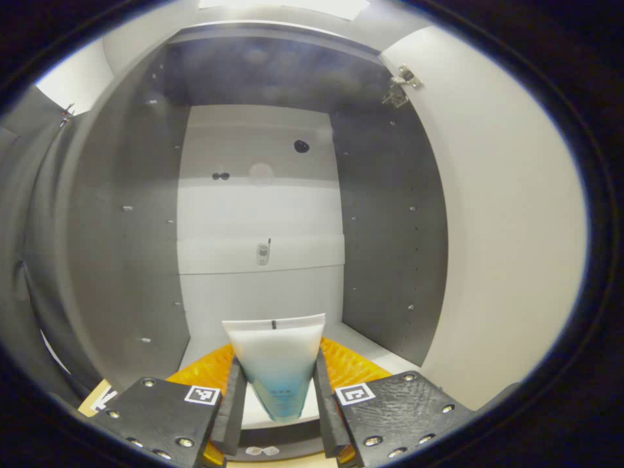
Operator: Report the point-to-point distance between pixel [259, 374] and pixel [395, 274]. Measure in cm. Format: JSON
Robot: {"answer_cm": 29.8}
Operator: Estimate the camera's range to pixel [279, 190]. Measure in cm. Format: JSON
Robot: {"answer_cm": 44.9}
Operator: Pixel [279, 190] is how far from pixel [119, 200], in cm? Format: JSON
Robot: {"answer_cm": 34.3}
Operator: Does the gap between the lens and pixel [431, 206] exceed 60 cm? Format: JSON
Robot: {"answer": false}
Operator: distance from camera to pixel [119, 200], in cm? Format: JSON
Robot: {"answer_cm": 13.3}
Operator: Tell me the distance between the camera and pixel [293, 140]. Measure in cm. Format: JSON
Robot: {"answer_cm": 47.6}
Operator: What distance separates pixel [259, 374] from the camera, in cm? Format: JSON
Robot: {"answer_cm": 8.8}
